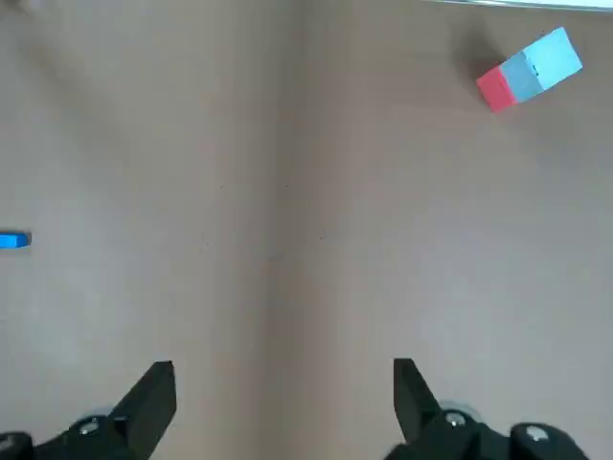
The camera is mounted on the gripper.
What's the straight distance from the point at (x=484, y=174) over to the blue cube at (x=14, y=241)? Give it in centimeters. About 74.4 centimetres.
The point at (x=193, y=89) to the point at (x=28, y=48), how far? Give it in centimeters. About 26.0 centimetres.
Depth to the blue cube at (x=14, y=241), please. Give it in centimeters. About 57.1 centimetres.
I'd like the distance from the camera to the point at (x=220, y=164). Give it in centimeters. About 58.8 centimetres.
Camera distance of the point at (x=193, y=89)? Give it in centimeters. About 57.8 centimetres.
